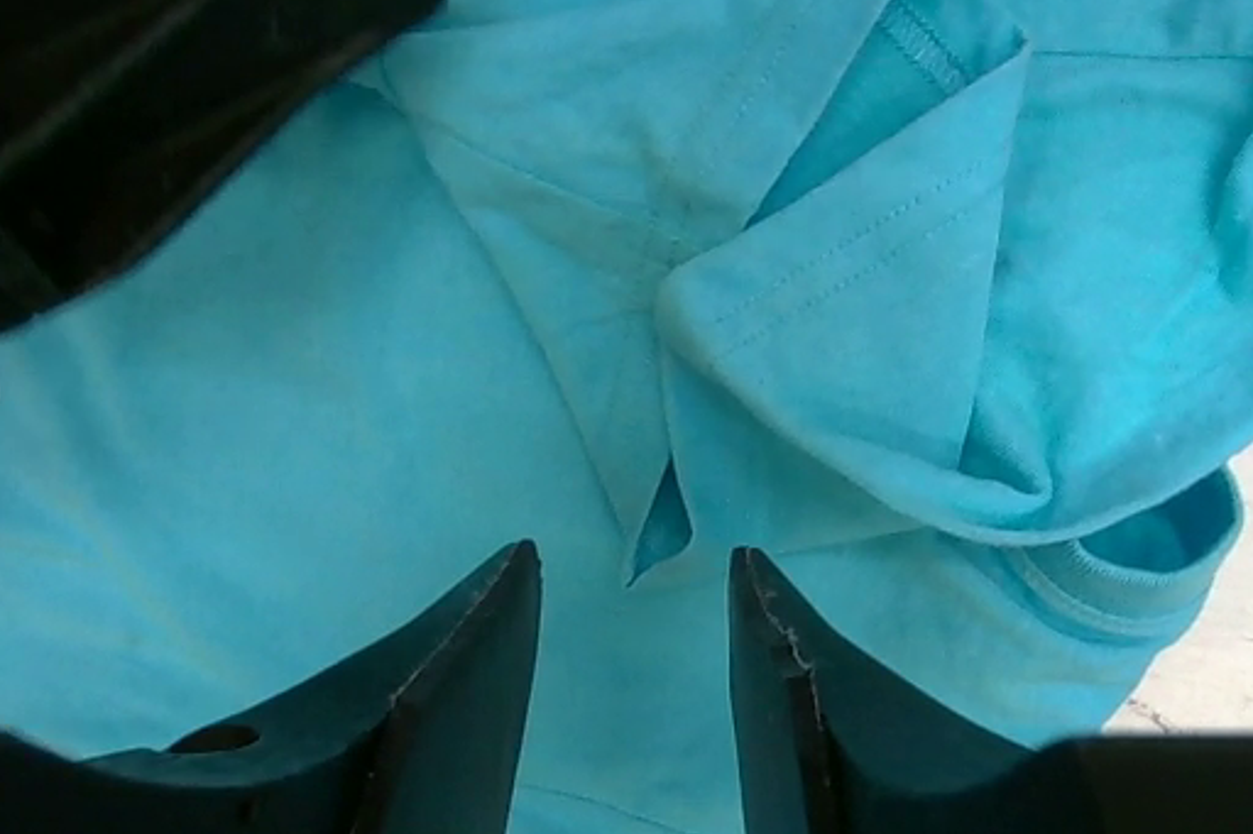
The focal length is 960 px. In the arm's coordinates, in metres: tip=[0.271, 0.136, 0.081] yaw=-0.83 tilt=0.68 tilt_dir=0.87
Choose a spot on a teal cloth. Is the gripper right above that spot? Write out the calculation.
Teal cloth: pixel (884, 223)
Spot straight below the gripper: (672, 480)
Error right in the picture ≈ 0.042 m
Error up in the picture ≈ 0.055 m
Picture right, in the arm's axes = (cos(yaw), sin(yaw)) = (cos(-0.83), sin(-0.83)) = (0.675, -0.738)
Picture up, in the arm's axes = (-sin(yaw), cos(yaw)) = (0.738, 0.675)
Move = error right · picture right + error up · picture up = 0.042 · (0.675, -0.738) + 0.055 · (0.738, 0.675) = (0.069, 0.006) m
Target = tip + move = (0.271, 0.136) + (0.069, 0.006) = (0.340, 0.142) m
Length of the move = √(0.069² + 0.006²) = 0.069 m
Lined up (within 0.02 m)? 0.069 ≥ 0.02, so no
